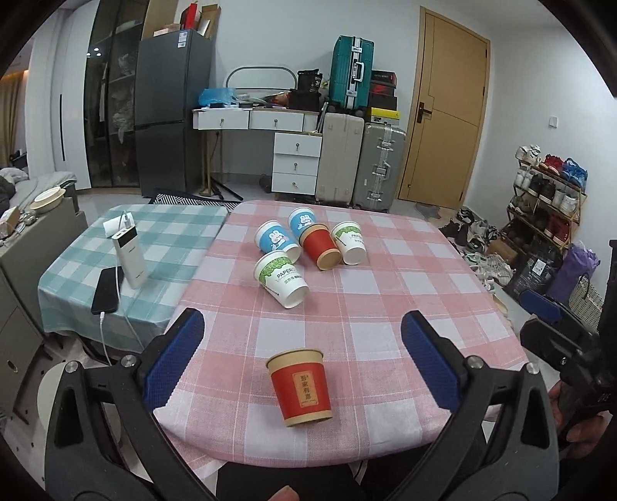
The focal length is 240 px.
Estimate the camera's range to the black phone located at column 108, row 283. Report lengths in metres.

The depth is 0.474 m.

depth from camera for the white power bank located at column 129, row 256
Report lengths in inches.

It's roughly 18.2 in from the lens.

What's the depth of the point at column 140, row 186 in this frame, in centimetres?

176.6 cm, roughly.

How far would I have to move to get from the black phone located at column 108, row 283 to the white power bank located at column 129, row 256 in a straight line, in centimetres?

13.2 cm

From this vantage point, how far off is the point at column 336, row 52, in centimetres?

Looks like 141.7 cm.

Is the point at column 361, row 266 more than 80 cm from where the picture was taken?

no

